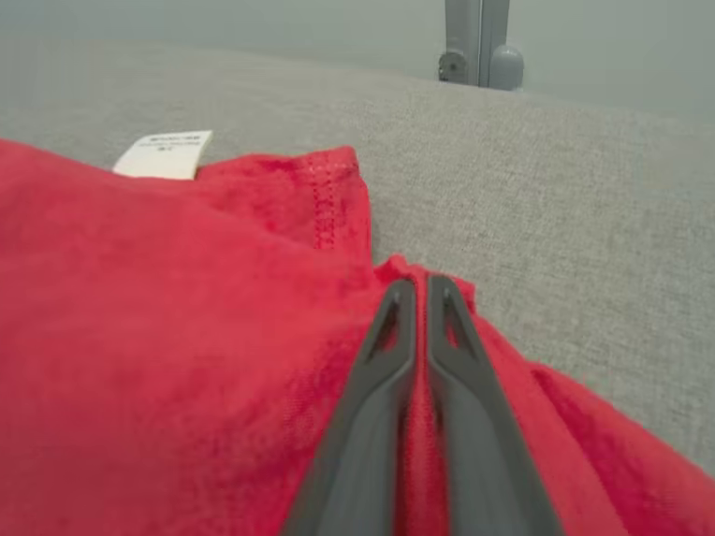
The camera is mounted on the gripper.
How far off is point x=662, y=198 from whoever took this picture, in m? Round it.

Somewhere near 0.16 m.

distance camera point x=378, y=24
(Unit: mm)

The camera is 545 mm from point x=378, y=24.

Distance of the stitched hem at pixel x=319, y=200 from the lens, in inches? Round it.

Roughly 6 in from the viewpoint.

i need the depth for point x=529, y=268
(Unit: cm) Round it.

It's roughly 15 cm from the lens.

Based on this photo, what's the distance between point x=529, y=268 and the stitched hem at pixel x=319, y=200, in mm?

approx 72 mm

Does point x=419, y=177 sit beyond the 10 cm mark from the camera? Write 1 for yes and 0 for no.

1

